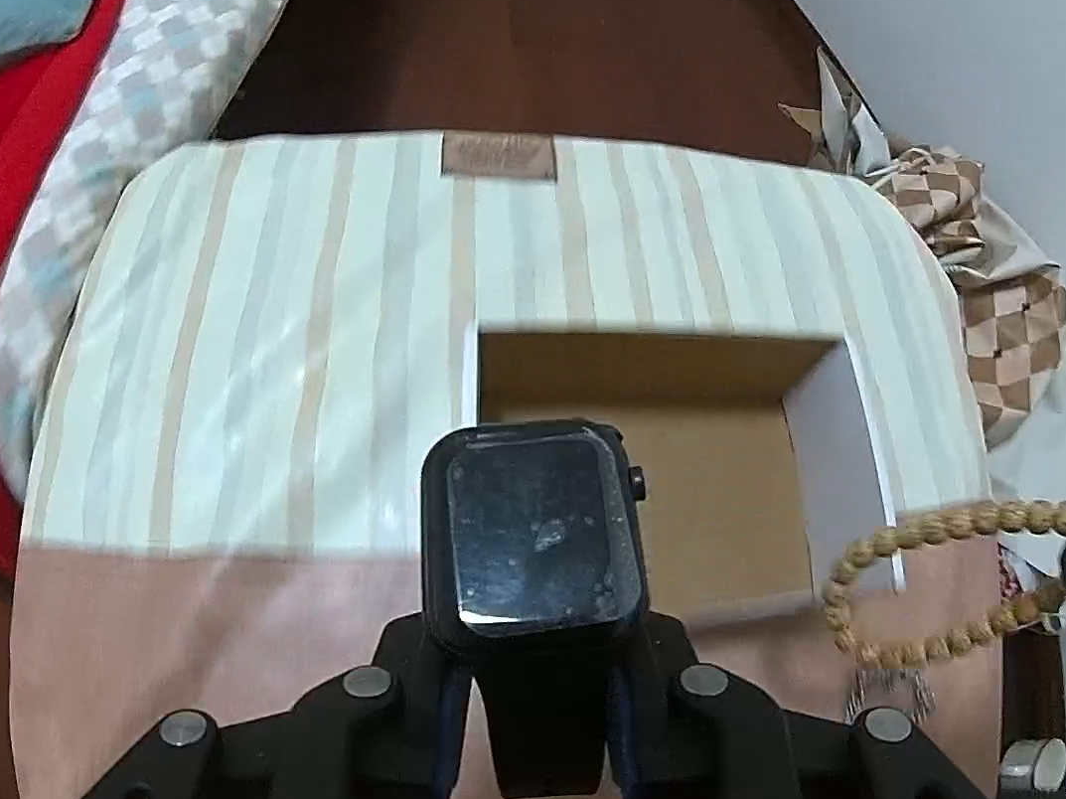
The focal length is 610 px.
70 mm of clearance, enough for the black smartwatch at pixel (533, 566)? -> Yes.
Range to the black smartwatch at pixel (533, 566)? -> About 85 mm.
